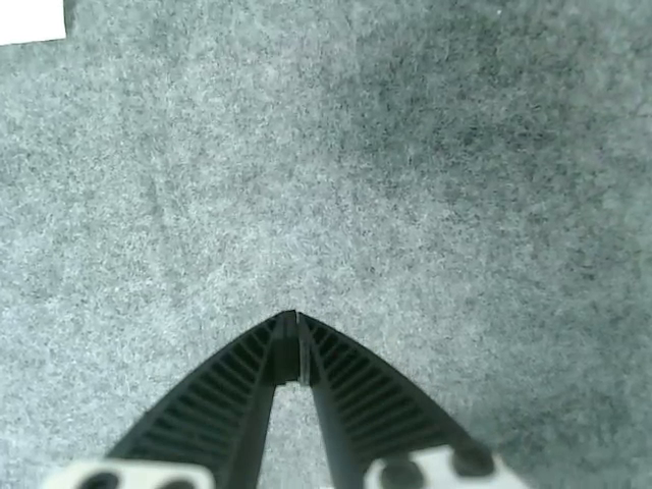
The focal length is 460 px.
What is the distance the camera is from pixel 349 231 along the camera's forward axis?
19.7cm

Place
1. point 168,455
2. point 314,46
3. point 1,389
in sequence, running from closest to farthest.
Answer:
1. point 168,455
2. point 314,46
3. point 1,389

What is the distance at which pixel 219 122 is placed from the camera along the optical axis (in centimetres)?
18.9

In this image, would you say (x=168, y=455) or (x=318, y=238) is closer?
(x=168, y=455)

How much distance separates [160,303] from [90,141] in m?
0.076

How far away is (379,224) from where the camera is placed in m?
0.196

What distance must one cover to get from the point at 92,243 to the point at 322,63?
0.127 metres

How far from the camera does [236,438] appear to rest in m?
0.082

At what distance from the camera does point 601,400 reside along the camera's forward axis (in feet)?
0.672

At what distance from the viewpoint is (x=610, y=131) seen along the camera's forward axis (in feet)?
0.599

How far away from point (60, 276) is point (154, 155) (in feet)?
0.238

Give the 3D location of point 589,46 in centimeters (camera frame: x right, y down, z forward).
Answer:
(10.0, -7.6, 17.5)

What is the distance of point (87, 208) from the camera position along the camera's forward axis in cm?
20.1

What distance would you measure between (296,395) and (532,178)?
0.457 feet

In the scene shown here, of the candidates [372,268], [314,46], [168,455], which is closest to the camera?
[168,455]

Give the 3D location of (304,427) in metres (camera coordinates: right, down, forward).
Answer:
(-0.010, 0.085, 0.215)

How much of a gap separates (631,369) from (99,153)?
248 millimetres

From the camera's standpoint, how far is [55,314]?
0.703ft

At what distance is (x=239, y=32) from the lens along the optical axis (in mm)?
180

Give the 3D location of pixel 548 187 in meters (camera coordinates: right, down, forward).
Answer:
(0.092, -0.023, 0.189)

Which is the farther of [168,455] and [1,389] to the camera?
[1,389]

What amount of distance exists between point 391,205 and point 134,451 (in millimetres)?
141
